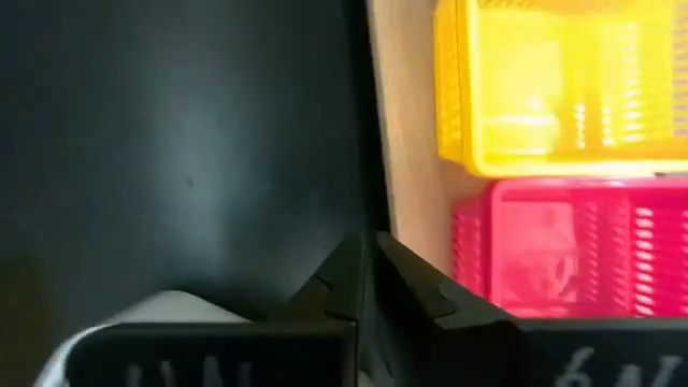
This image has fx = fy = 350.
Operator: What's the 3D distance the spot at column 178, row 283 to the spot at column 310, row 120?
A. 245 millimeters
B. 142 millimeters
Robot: B
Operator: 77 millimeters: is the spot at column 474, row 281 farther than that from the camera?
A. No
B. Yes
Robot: B
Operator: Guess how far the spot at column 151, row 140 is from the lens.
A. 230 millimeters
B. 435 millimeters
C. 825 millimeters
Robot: A
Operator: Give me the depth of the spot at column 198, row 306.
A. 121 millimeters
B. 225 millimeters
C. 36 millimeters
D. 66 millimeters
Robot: B
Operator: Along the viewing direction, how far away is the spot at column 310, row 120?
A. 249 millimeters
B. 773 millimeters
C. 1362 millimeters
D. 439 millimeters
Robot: A
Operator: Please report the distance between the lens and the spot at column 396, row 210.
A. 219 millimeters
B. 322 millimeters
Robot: A
